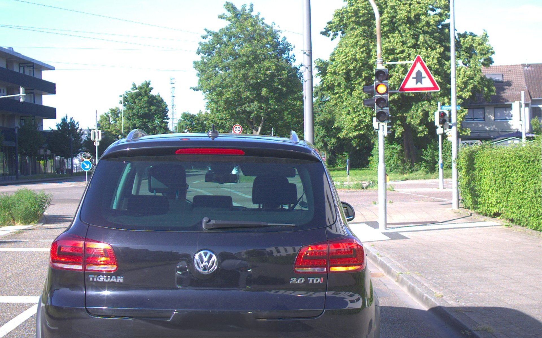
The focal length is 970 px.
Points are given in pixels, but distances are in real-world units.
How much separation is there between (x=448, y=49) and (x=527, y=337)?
1692 inches

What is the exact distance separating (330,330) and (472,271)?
7.81 metres

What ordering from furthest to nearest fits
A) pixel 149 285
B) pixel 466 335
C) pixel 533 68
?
pixel 533 68, pixel 466 335, pixel 149 285

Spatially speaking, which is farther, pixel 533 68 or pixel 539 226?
pixel 533 68

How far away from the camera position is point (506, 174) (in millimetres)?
19580

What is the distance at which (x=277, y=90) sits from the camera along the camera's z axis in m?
67.0

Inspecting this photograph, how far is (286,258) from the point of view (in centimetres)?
467

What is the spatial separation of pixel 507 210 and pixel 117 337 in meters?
16.3

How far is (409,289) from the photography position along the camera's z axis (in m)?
11.5

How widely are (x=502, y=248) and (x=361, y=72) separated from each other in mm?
38095

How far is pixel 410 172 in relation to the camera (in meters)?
52.3

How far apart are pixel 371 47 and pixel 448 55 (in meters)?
4.12

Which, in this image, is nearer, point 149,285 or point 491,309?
point 149,285

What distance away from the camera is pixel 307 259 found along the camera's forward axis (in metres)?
4.74

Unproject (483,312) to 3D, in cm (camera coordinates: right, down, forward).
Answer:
(199, 136, 899)

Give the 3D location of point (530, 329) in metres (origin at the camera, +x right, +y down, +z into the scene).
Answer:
(2.17, 1.35, 8.03)

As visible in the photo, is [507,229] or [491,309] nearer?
[491,309]

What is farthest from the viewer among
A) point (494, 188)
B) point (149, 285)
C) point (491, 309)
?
point (494, 188)

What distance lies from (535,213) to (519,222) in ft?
5.37

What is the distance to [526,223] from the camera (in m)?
18.7

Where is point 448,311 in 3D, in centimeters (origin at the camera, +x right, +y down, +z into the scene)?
(171, 138, 922)

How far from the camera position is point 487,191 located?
69.8 ft

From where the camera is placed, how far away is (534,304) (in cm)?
925
